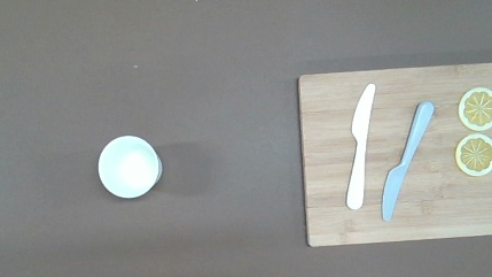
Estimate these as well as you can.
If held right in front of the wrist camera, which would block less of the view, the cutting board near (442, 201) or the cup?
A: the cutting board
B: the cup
B
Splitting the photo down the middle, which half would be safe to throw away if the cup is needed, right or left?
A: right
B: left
A
